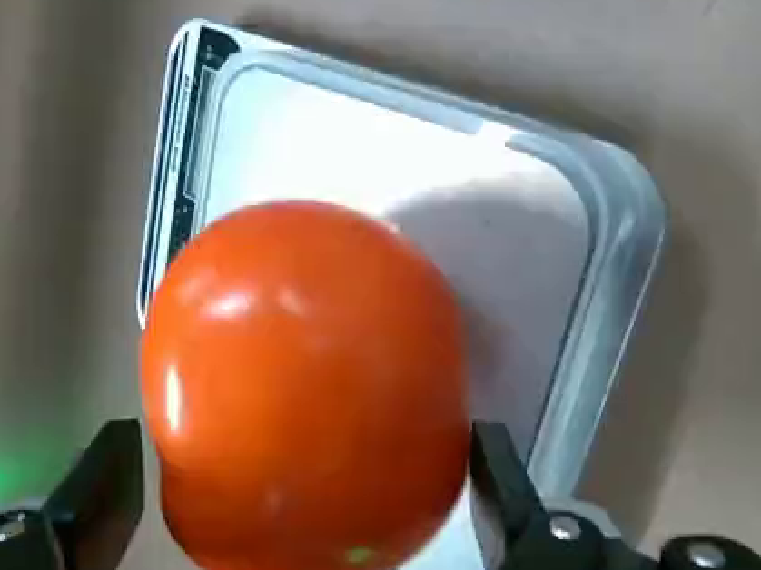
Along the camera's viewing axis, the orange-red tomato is 12.6cm out.
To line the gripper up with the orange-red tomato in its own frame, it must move 2.6cm up.
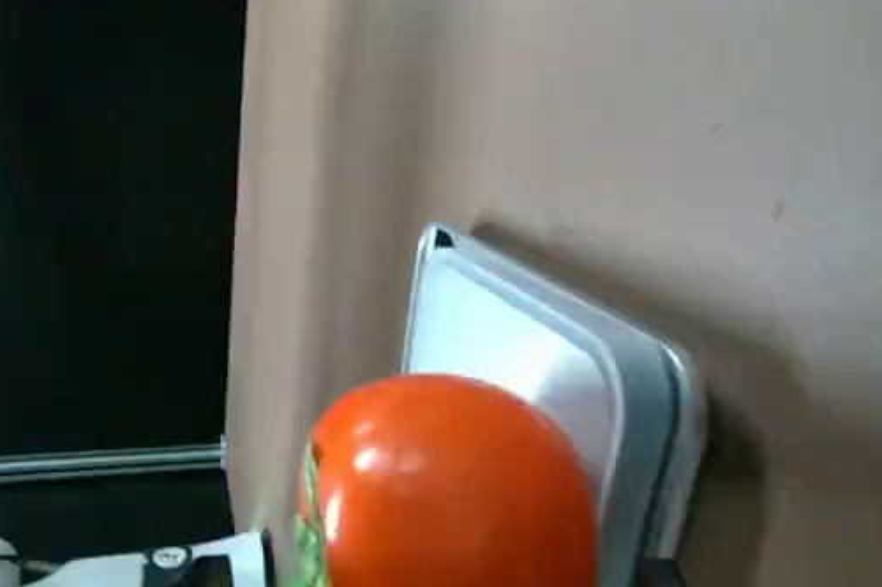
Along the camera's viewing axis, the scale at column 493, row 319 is 22.2cm out.
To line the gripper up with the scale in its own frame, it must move 4.8cm up.
